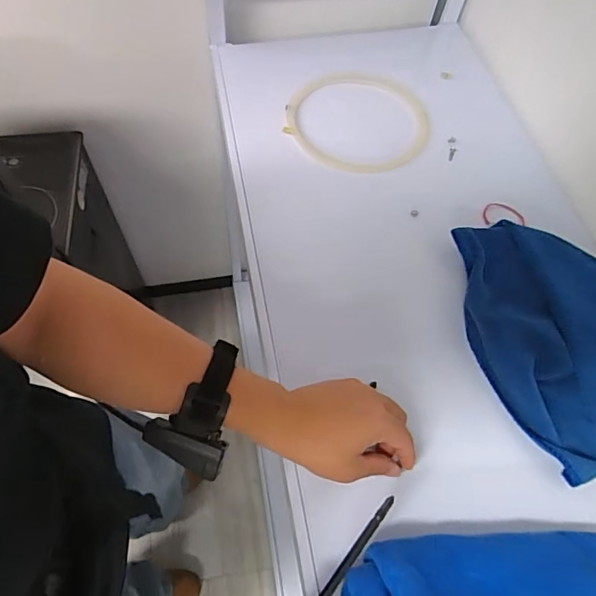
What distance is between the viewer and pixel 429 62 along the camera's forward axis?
0.734 m

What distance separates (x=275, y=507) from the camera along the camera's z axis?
3.963 ft

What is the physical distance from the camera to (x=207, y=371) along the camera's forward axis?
14.30 inches

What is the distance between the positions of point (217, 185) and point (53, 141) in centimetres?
34.7

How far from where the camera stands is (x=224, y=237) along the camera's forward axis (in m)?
1.207

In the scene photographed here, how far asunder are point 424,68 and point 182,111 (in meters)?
0.430

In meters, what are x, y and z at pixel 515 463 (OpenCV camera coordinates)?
(0.191, 0.145, 0.439)

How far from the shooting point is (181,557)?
116.4 cm

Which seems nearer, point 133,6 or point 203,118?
point 133,6

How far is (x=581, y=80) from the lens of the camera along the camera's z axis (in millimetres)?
726

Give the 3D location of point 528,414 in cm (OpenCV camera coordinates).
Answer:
(21.0, 10.6, 45.3)

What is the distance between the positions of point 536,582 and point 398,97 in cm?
54.9

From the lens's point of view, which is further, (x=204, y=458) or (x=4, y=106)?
(x=4, y=106)

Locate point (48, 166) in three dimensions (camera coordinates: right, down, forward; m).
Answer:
(-0.435, -0.230, 0.764)

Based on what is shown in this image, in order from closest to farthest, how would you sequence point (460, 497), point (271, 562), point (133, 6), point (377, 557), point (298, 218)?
point (377, 557), point (460, 497), point (298, 218), point (133, 6), point (271, 562)

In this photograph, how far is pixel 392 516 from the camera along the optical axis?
0.417 meters

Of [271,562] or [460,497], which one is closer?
[460,497]

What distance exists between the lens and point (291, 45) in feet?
2.340

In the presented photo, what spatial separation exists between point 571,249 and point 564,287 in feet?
0.232

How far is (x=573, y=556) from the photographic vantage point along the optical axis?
1.259ft

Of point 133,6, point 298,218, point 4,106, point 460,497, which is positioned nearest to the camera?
point 460,497

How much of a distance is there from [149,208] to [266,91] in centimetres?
48.1

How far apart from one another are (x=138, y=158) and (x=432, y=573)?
2.854 feet
